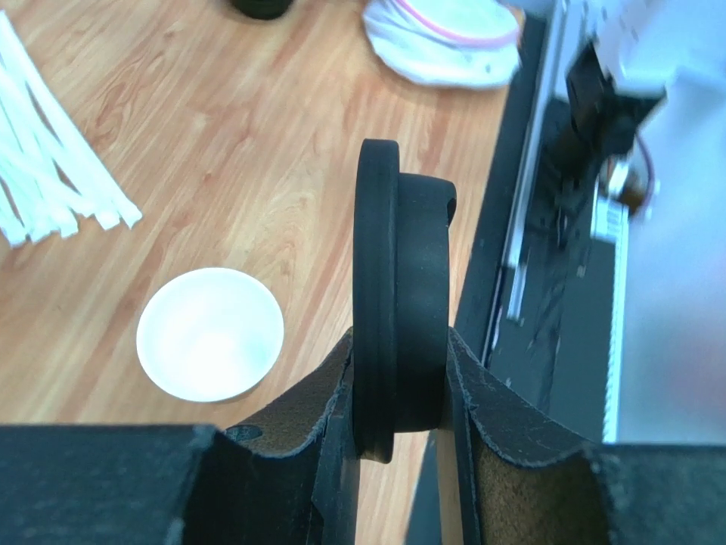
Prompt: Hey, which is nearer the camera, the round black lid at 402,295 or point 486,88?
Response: the round black lid at 402,295

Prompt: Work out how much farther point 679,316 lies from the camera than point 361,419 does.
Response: 0.384 meters

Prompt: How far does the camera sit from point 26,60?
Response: 0.484 meters

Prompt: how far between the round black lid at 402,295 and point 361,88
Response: 0.492 meters

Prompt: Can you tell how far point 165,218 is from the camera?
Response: 0.450 meters

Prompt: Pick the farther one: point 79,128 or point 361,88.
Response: point 361,88

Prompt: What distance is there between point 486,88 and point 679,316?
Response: 0.338 meters

